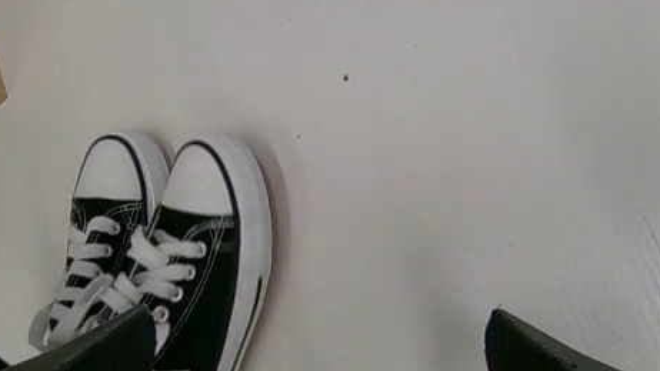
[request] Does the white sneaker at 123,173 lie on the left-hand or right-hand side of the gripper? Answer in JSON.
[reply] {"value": "left"}
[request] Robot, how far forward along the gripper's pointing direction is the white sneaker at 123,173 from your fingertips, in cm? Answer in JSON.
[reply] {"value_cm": 21.5}
